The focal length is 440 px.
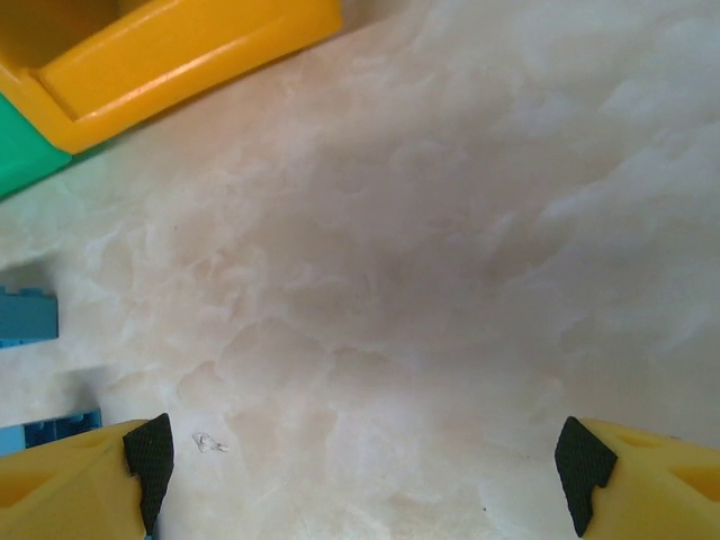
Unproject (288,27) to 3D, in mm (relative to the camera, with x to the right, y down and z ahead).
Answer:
(-22, -77, 136)

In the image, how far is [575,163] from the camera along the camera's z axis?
13.0 centimetres

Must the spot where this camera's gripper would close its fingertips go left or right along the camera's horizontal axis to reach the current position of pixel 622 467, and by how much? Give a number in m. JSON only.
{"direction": "right", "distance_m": 0.043}

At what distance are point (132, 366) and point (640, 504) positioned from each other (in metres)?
0.18

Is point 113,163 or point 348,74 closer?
point 348,74

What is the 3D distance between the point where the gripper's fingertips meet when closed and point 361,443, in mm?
56

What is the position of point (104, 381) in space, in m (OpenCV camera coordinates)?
(-0.112, 0.047, 0.192)

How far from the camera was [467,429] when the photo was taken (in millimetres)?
134

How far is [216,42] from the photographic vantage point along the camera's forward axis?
14.1 centimetres

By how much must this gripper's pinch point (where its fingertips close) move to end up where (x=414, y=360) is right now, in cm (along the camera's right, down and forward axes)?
(1.7, -0.8, 4.9)

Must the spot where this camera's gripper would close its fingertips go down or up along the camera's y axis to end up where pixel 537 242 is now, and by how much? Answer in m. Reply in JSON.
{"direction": "up", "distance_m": 0.045}

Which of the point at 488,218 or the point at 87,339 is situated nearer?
the point at 488,218

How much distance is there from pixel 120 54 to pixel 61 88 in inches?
1.07

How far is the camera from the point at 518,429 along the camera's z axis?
129 millimetres

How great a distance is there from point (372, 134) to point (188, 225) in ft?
0.28

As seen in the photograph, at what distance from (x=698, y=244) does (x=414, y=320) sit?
8.0 cm

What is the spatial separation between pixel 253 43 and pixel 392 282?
0.292 feet

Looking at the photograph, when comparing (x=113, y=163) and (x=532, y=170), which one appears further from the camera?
(x=113, y=163)

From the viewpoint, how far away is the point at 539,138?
0.13 meters

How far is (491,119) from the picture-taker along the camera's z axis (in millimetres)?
140

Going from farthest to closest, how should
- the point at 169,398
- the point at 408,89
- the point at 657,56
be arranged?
1. the point at 169,398
2. the point at 408,89
3. the point at 657,56

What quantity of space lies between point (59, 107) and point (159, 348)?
0.319ft

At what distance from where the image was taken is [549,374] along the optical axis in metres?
0.13

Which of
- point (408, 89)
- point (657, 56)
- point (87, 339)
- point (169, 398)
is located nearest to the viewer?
point (657, 56)

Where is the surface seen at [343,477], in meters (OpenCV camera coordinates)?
(-0.006, 0.068, 0.147)

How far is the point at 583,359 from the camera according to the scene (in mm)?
124

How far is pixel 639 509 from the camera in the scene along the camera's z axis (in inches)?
2.68
